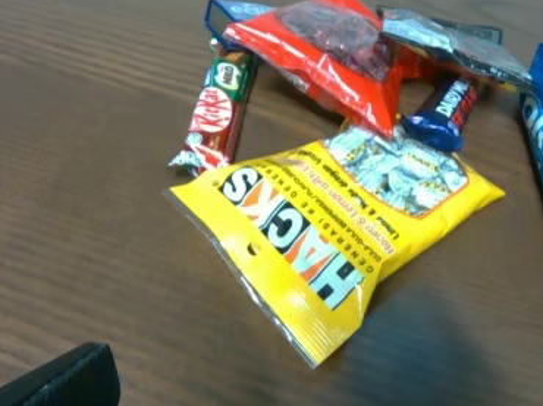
Query: Relative to where the hand is now, is the blue packet at (226,10) left or right? Return JSON.
Result: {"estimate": "left"}
Query: Is the red bag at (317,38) less than 50 centimetres from where the fingers end? Return JSON.
Result: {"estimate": true}
Query: The blue packet at (226,10) — how far ahead of the fingertips along the approach axis? (Unit: centimeters) Return JSON.
Result: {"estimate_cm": 27.0}
